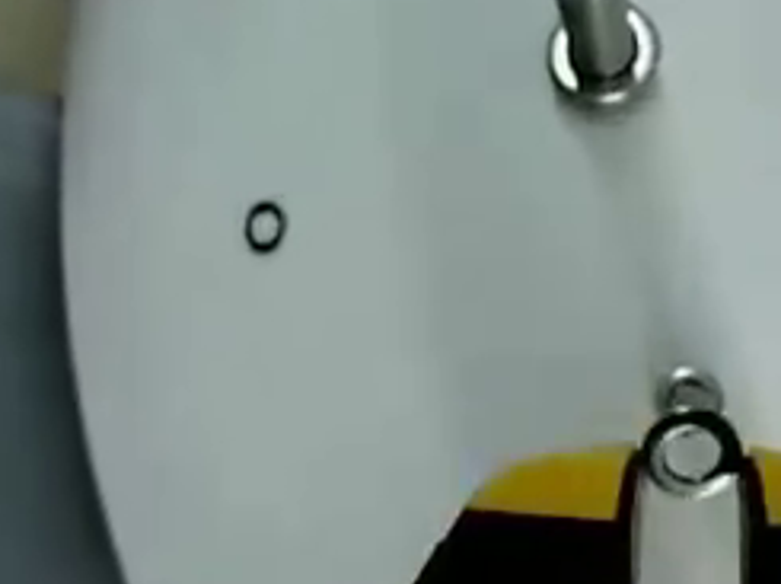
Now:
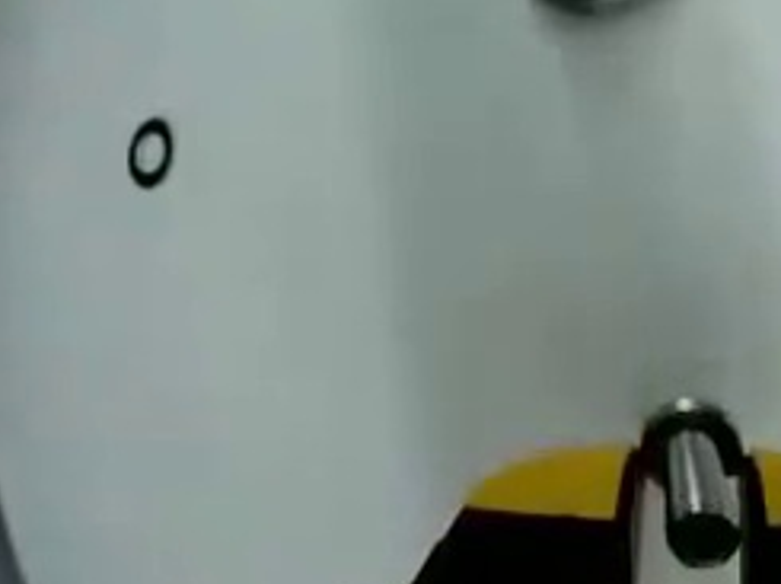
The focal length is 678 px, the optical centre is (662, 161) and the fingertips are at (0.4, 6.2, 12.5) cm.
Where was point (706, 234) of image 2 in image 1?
[693, 275]
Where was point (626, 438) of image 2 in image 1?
[627, 441]
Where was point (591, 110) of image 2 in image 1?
[605, 187]
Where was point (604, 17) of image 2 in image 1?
[611, 119]
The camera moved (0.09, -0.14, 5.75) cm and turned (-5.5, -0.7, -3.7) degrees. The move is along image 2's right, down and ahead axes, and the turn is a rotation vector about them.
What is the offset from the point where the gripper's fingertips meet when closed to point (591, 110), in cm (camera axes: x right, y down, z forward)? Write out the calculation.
Match in image 1: (605, 187)
Lens distortion: small
Without the rotation = (605, 187) rotated by (5.5, 0.7, 3.7) degrees = (614, 118)
Disparity in x = 614 - 591 = 23 px
Pixels from centre = 614 - 662 = -48 px
Depth = (focal length * move right - pixels from centre * move ahead) / disparity = (678 * 0.09 - (-48) * 5.75) / 23 = (61.02 - (-276)) / 23 = 337.02 / 23 = 14.7 cm
Right of the camera = (x - centre x) * depth / focal length = (591 - 662) * 14.7 / 678 = -1.5 cm
Down from the camera = (y - centre y) * depth / focal length = (110 - 161) * 14.7 / 678 = -1.1 cm
From the fingertips = (right, down, depth) - fingertips = (-1.5, -1.1, 14.7) - (0.4, 6.2, 12.5) = (-1.9, -7.3, 2.2) cm
Between the fingers? no
